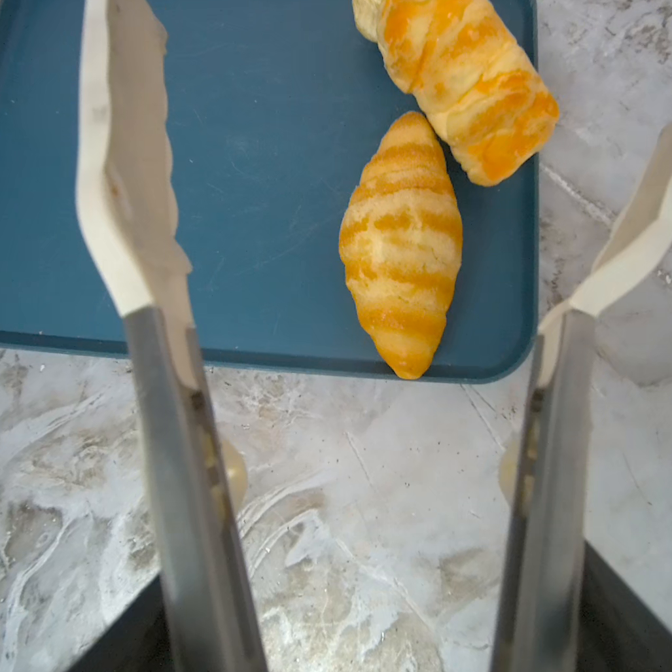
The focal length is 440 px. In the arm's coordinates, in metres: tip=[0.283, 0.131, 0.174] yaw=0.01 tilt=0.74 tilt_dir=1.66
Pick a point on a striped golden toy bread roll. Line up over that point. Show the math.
Striped golden toy bread roll: at (400, 246)
Where the gripper would land: (403, 470)
Error right in the image ≈ 0.002 m
Error up in the image ≈ 0.104 m
Image right, in the arm's axes = (cos(yaw), sin(yaw)) = (cos(0.01), sin(0.01)) = (1.000, 0.010)
Image up, in the arm's axes = (-sin(yaw), cos(yaw)) = (-0.010, 1.000)
Move = error right × image right + error up × image up = 0.002 × (1.000, 0.010) + 0.104 × (-0.010, 1.000) = (0.001, 0.104) m
New position = tip + move = (0.283, 0.131) + (0.001, 0.104) = (0.284, 0.235) m
Distance to move = √(0.001² + 0.104²) = 0.104 m
Lined up to begin with (within 0.02 m)? 0.104 ≥ 0.02, so no
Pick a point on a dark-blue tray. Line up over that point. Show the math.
Dark-blue tray: at (209, 108)
Where the gripper would land: (403, 470)
Error right in the image ≈ -0.126 m
Error up in the image ≈ 0.216 m
Image right, in the arm's axes = (cos(yaw), sin(yaw)) = (cos(0.01), sin(0.01)) = (1.000, 0.010)
Image up, in the arm's axes = (-sin(yaw), cos(yaw)) = (-0.010, 1.000)
Move = error right × image right + error up × image up = -0.126 × (1.000, 0.010) + 0.216 × (-0.010, 1.000) = (-0.128, 0.215) m
New position = tip + move = (0.283, 0.131) + (-0.128, 0.215) = (0.155, 0.346) m
Distance to move = √((-0.128)² + 0.215²) = 0.250 m
Lined up to begin with (within 0.02 m)? 0.250 ≥ 0.02, so no
